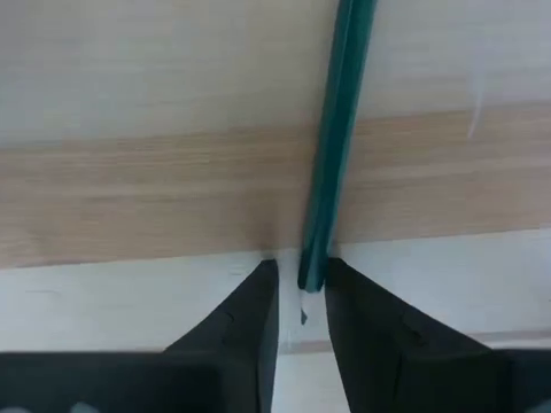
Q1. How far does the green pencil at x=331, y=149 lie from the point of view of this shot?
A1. 3.2 in or so.

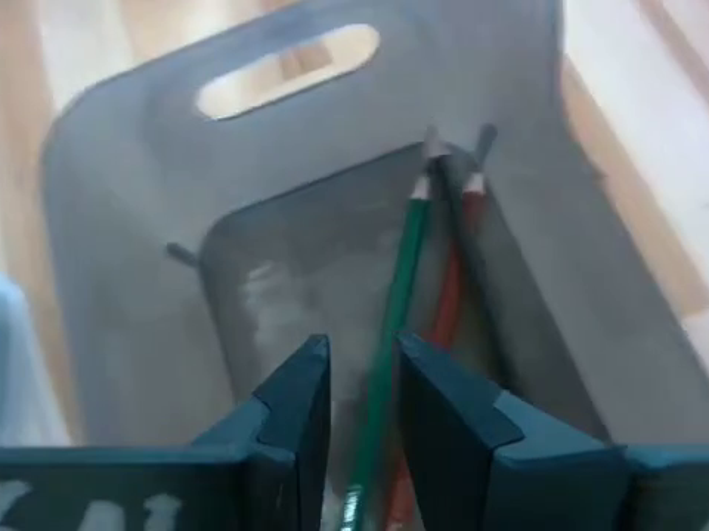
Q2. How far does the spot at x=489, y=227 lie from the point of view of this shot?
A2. 7.7 in or so.

